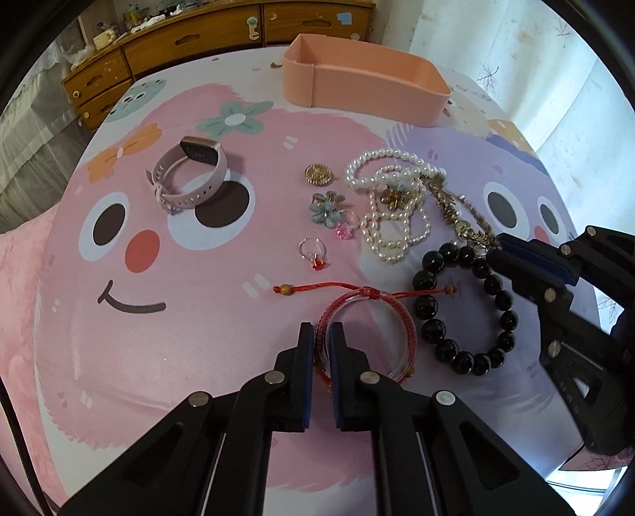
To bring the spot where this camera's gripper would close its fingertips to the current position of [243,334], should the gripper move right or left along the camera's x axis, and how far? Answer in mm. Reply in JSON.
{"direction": "left", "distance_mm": 41}

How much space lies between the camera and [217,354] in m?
0.127

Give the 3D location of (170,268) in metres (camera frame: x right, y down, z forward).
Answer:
(-0.097, 0.000, 0.142)

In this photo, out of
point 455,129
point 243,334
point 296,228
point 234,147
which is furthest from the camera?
point 455,129

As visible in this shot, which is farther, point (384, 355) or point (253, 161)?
point (253, 161)

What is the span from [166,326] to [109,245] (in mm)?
93

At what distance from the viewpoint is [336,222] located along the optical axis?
159 mm

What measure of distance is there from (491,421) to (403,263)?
0.449 ft

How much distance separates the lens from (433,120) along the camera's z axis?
0.657 feet

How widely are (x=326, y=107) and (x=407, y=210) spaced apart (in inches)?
5.47

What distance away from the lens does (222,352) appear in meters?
0.127

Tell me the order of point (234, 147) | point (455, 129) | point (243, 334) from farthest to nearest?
1. point (455, 129)
2. point (234, 147)
3. point (243, 334)

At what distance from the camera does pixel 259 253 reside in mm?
149

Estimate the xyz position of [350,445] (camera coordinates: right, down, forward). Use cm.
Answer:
(1.9, 10.0, 11.2)

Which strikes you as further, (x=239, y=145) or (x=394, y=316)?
(x=239, y=145)

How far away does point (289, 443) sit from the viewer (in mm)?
111

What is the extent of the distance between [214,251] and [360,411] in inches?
4.99

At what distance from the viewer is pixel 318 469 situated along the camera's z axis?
0.349ft

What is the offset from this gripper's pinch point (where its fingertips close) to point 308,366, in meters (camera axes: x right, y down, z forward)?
(-0.003, 0.002, -0.042)

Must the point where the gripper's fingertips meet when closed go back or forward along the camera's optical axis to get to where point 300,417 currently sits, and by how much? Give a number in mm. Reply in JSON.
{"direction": "back", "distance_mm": 64}

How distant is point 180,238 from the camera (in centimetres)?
15.0

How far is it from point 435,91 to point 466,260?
0.214m

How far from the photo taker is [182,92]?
0.220 meters

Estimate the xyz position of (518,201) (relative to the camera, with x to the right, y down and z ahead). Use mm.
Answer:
(216, -73, 187)

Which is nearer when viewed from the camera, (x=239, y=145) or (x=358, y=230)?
(x=358, y=230)

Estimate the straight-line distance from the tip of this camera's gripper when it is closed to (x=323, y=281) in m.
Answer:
0.032

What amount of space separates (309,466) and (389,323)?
9.9 centimetres
